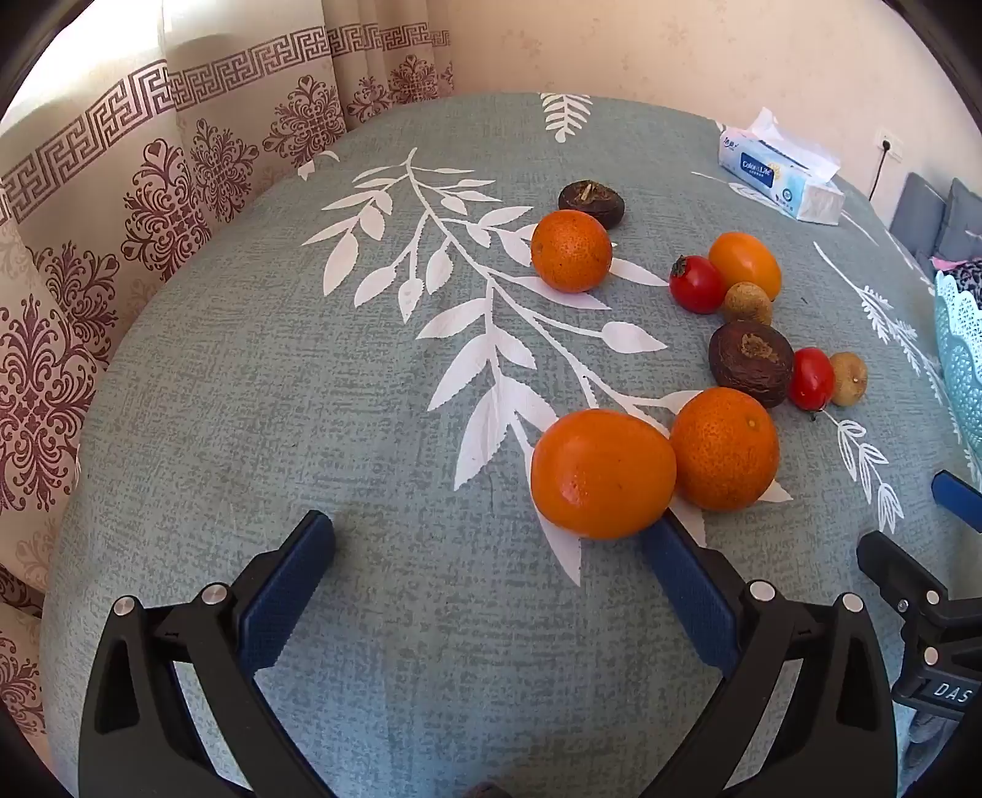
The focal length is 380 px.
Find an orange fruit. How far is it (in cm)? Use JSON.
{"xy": [601, 466], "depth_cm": 8.9}
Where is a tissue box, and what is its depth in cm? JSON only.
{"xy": [748, 153], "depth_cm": 24.1}
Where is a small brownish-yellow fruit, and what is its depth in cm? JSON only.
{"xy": [744, 303], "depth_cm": 13.7}
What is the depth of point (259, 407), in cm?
13.5
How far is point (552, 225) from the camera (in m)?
0.15
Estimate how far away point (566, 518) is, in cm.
9.2
